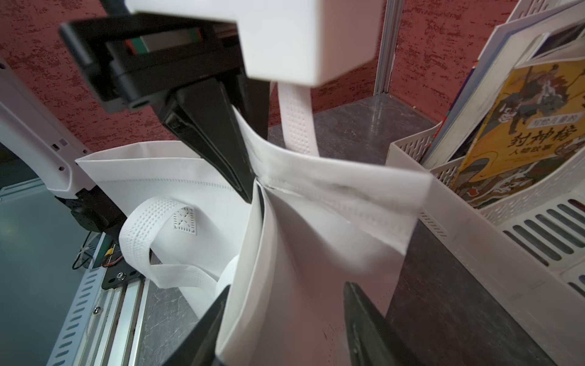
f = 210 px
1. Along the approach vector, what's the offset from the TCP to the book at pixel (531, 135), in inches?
7.5 in in the pointing direction.
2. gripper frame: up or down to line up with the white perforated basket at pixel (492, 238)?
Move the gripper down.
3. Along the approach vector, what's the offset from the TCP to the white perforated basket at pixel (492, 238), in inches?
5.2 in in the pointing direction.
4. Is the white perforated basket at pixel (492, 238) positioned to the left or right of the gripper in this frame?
Looks like right.
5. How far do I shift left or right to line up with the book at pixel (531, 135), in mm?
About 299 mm to the right, I think.
